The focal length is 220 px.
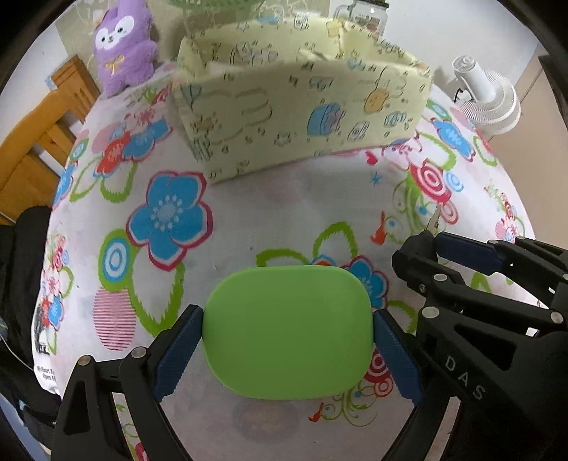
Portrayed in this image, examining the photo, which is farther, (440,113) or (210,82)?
(440,113)

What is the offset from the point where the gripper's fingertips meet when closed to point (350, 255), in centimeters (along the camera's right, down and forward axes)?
(4.8, -2.9, 2.6)

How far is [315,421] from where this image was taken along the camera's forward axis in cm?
11.9

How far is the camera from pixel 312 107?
12.2 centimetres

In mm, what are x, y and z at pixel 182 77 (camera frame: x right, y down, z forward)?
(-60, -98, 86)

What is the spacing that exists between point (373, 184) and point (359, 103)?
7.5 cm

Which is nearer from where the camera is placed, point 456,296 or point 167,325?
point 456,296

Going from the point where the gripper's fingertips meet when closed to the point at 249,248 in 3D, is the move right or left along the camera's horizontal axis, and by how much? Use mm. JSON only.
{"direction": "left", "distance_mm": 27}

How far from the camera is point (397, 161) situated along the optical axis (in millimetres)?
189

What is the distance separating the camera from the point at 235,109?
4.22 inches

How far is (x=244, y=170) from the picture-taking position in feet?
0.548

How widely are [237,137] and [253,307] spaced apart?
108mm

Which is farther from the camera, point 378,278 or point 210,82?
point 378,278

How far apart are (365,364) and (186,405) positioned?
0.131 metres

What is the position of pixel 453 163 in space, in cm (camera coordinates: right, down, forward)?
(20.6, -10.4, 19.6)

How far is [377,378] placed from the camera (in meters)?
0.129

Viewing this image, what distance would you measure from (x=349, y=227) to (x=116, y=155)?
27.6 centimetres

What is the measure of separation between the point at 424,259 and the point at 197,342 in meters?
0.130

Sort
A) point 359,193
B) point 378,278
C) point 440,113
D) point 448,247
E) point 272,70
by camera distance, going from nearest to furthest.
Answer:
point 272,70
point 448,247
point 378,278
point 359,193
point 440,113

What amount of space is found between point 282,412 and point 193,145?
0.194 m

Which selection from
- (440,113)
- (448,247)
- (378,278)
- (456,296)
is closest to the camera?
(456,296)

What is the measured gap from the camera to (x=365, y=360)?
0.313 feet

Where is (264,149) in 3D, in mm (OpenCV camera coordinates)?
(-16, -73, 150)

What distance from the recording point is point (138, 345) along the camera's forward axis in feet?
0.428

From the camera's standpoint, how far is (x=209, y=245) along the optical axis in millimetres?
157

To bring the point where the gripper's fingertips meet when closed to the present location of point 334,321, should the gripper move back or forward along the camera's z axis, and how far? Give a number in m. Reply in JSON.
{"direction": "back", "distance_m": 0.028}

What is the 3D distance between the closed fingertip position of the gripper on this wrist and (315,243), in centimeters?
5.2
